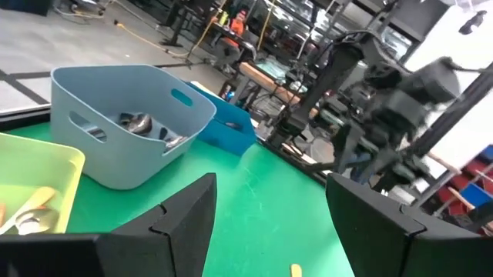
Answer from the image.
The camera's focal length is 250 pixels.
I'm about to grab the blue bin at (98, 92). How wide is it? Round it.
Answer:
It measures about 10 in.
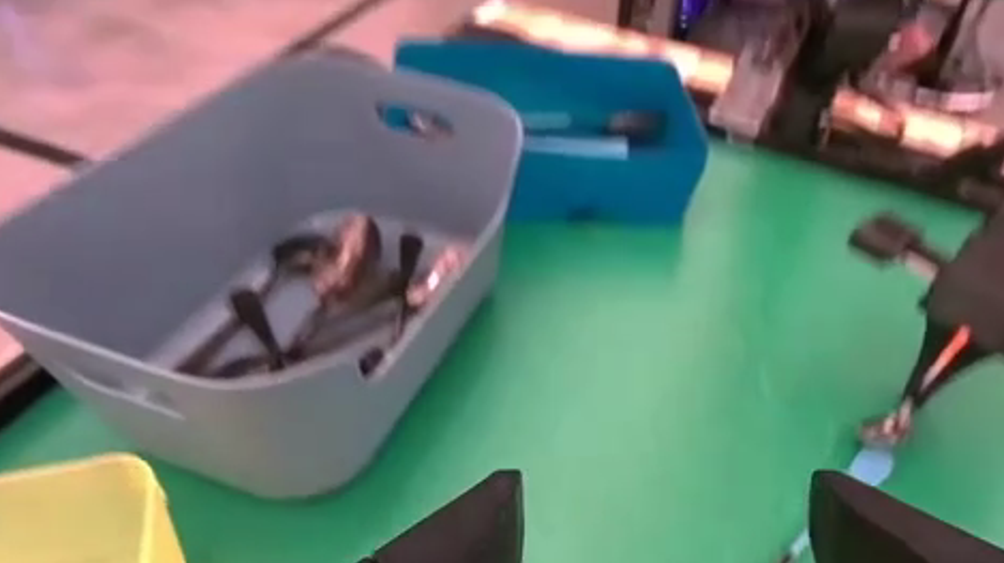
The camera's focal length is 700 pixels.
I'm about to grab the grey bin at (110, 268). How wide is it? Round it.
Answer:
It measures about 8 in.
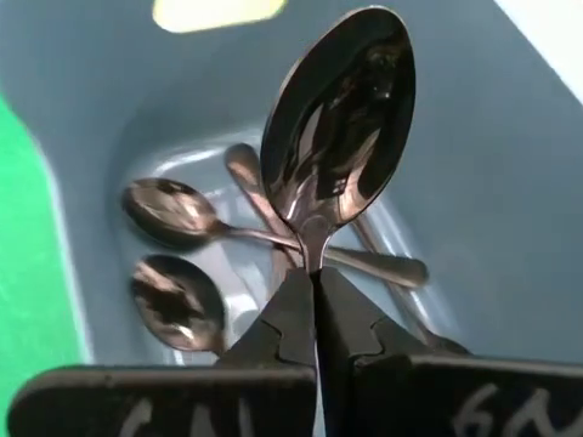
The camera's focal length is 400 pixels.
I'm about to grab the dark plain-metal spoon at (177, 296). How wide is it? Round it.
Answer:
It measures about 2 in.
